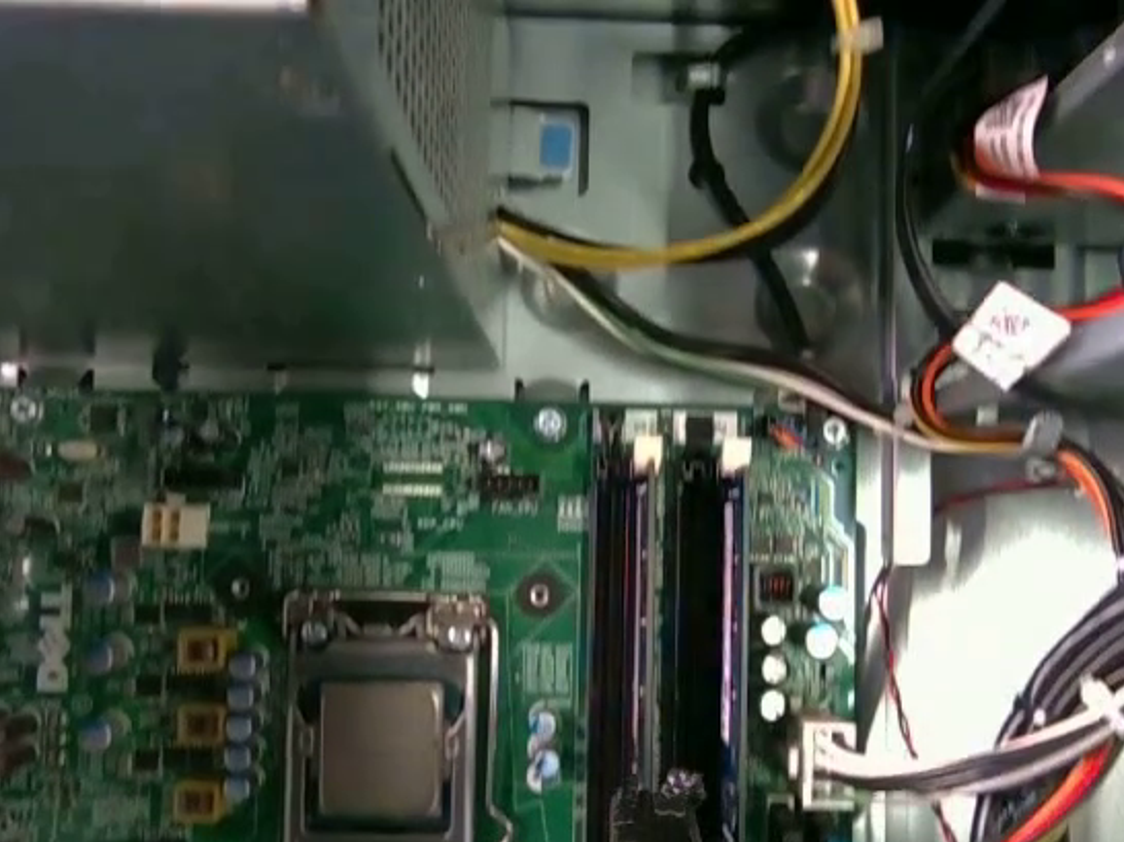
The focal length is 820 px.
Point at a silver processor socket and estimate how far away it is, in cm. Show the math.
Pixel: (379, 750)
Opposite edges: (287, 736), (477, 740)
Span in the image = sqrt((477 - 287)^2 + (740 - 736)^2) = 190 px
Real span: about 4.6 cm
Distance = focal length * real span / span in the image = 820 * 4.6 / 190 = 19.9 cm
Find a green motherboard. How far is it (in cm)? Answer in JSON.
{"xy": [439, 515], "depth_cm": 20.6}
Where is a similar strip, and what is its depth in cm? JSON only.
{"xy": [618, 600], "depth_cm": 20.3}
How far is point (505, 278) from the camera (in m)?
0.219
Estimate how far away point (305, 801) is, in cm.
19.7
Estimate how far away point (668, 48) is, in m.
0.224
